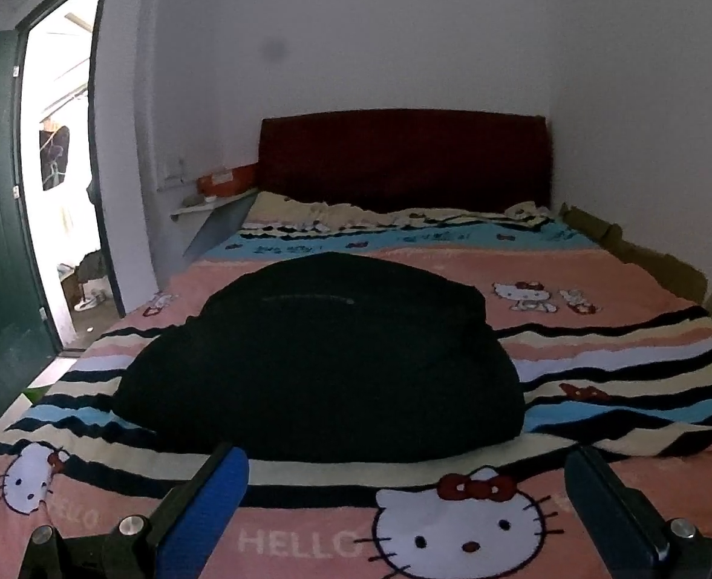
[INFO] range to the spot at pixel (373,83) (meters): 1.74
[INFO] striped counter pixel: Can't see any striped counter.
